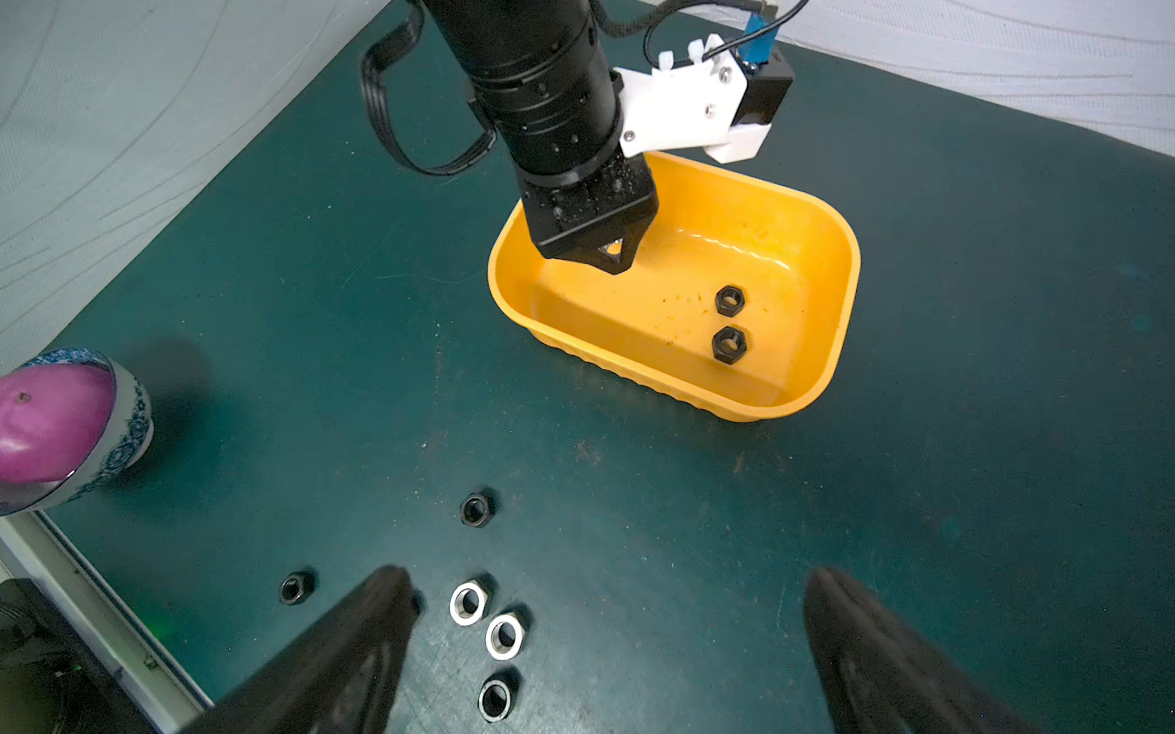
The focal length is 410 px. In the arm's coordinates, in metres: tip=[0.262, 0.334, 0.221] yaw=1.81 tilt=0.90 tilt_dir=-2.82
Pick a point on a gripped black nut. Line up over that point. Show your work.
Gripped black nut: at (295, 589)
Where the gripper would land: (626, 574)
Offset right in the image ≈ -0.237 m
Offset up in the image ≈ -0.013 m
Image right, in the arm's axes = (cos(yaw), sin(yaw)) = (cos(1.81), sin(1.81)) = (-0.237, 0.972)
Image up, in the arm's axes = (-sin(yaw), cos(yaw)) = (-0.972, -0.237)
Move = offset right × image right + offset up × image up = -0.237 × (-0.237, 0.972) + (-0.013) × (-0.972, -0.237) = (0.069, -0.227) m
New position = tip + move = (0.262, 0.334) + (0.069, -0.227) = (0.331, 0.107) m
Length of the move = √(0.069² + (-0.227)²) = 0.237 m
Lined up before moving (within 0.02 m)? 0.237 ≥ 0.02, so no
